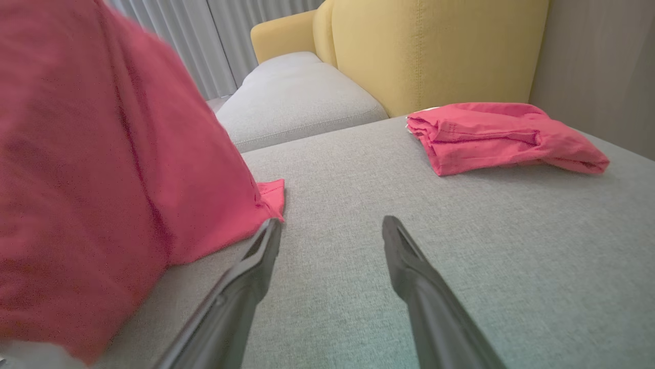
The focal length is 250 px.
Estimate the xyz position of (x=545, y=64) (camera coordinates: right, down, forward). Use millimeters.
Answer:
(480, -310, 533)

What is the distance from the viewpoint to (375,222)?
0.221m

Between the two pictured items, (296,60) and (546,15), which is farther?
(296,60)

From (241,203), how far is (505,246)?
217 mm

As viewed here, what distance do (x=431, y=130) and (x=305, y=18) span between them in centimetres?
273.5

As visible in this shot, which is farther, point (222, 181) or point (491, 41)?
point (491, 41)

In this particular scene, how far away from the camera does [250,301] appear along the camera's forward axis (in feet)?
0.258

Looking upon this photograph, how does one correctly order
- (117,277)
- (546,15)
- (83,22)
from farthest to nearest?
(546,15) > (117,277) > (83,22)

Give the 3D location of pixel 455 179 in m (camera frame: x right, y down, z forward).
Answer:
(0.127, -0.026, 0.250)

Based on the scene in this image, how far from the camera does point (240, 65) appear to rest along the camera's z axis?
10.856 feet

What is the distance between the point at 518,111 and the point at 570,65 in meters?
0.371

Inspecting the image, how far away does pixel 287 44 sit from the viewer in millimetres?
2476

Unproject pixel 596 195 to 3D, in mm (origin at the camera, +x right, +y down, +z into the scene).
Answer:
(229, -8, 205)

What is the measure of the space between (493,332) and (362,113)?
0.589m

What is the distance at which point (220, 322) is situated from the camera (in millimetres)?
65

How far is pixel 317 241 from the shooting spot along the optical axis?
0.215 metres

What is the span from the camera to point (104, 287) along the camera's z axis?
155 millimetres

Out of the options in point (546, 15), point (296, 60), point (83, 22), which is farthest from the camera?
point (296, 60)

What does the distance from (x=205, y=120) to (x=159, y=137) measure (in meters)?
0.037

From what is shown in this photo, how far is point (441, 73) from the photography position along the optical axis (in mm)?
529

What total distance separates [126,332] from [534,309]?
27.4 cm

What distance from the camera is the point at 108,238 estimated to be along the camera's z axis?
16.4 centimetres

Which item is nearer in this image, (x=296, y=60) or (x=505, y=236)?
(x=505, y=236)
